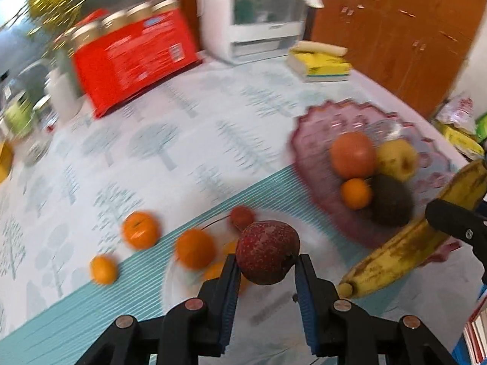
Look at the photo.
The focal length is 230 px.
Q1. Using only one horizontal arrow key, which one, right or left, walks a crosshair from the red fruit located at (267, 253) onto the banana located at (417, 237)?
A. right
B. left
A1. A

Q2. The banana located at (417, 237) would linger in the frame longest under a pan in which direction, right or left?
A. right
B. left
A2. A

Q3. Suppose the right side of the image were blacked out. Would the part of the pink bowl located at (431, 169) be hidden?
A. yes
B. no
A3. A

